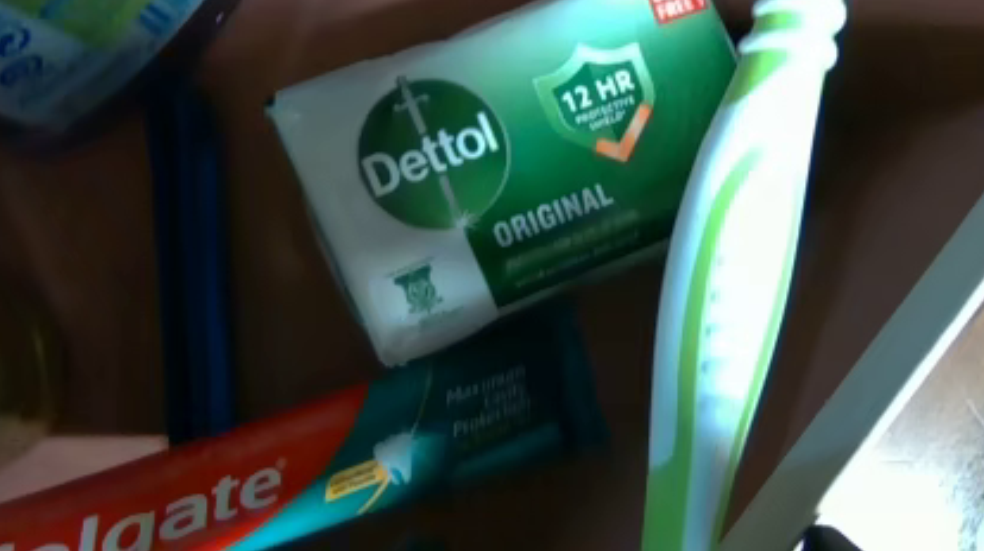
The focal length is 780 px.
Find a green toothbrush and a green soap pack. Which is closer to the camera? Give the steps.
Green toothbrush: pixel (742, 207), depth: about 8.7 cm
Green soap pack: pixel (493, 148), depth: about 14.2 cm
Comparison: 8.7 < 14.2
Answer: green toothbrush
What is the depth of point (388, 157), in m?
0.140
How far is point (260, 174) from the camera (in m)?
0.164
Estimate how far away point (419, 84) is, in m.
0.140
